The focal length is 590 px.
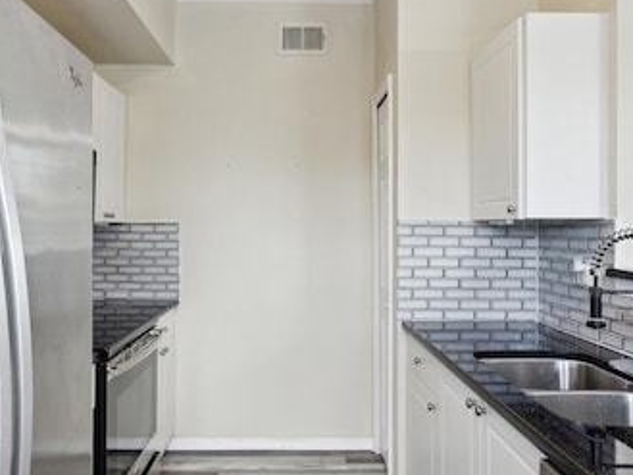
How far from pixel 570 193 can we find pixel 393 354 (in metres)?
1.20

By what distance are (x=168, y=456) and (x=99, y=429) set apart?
1584 mm

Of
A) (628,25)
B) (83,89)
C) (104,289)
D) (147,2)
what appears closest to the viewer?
(83,89)

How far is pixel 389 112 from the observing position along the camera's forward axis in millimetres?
2966

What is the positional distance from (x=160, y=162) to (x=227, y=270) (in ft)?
2.52

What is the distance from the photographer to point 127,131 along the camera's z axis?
3.50 metres

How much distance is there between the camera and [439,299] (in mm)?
2879

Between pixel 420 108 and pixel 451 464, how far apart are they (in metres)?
1.59

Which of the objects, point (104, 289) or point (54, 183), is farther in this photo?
point (104, 289)

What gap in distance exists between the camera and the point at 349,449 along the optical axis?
361 cm

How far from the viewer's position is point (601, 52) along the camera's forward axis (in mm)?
2256

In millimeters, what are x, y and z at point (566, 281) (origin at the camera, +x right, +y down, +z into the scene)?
(1071, 189, 2612)

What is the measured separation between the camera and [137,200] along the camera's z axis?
353cm

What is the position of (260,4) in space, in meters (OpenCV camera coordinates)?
(-0.34, -1.40, 3.53)

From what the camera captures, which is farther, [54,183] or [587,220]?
[587,220]

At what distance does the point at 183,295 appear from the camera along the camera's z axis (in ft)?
11.7

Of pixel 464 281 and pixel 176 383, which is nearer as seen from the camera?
pixel 464 281

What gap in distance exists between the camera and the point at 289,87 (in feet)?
11.7

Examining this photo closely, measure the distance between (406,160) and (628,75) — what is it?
0.98 metres

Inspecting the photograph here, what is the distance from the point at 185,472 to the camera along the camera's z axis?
10.7 ft

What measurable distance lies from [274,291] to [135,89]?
1.48 m

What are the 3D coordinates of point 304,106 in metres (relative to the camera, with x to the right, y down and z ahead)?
(-0.08, -0.79, 3.57)

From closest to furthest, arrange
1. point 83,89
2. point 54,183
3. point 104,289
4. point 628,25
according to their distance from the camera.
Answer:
point 54,183
point 83,89
point 628,25
point 104,289
